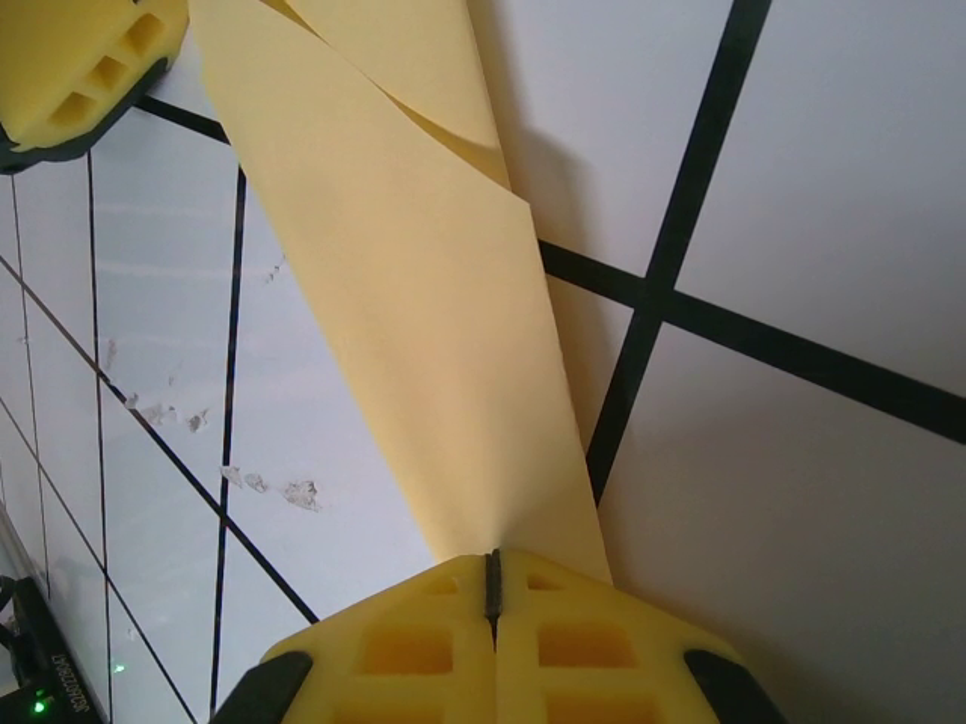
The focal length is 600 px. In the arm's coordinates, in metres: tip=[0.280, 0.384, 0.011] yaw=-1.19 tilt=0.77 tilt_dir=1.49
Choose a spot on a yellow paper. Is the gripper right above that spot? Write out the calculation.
Yellow paper: pixel (414, 257)
Where the gripper would land: (510, 579)
Offset right in the image ≈ -0.013 m
Offset up in the image ≈ 0.051 m
Image right, in the arm's axes = (cos(yaw), sin(yaw)) = (cos(-1.19), sin(-1.19)) = (0.372, -0.928)
Image up, in the arm's axes = (-sin(yaw), cos(yaw)) = (0.928, 0.372)
Move = offset right * image right + offset up * image up = -0.013 * (0.372, -0.928) + 0.051 * (0.928, 0.372) = (0.042, 0.031) m
New position = tip + move = (0.280, 0.384) + (0.042, 0.031) = (0.322, 0.415) m
Length of the move = sqrt(0.042^2 + 0.031^2) = 0.052 m
Lined up (within 0.02 m)? 0.052 >= 0.02, so no
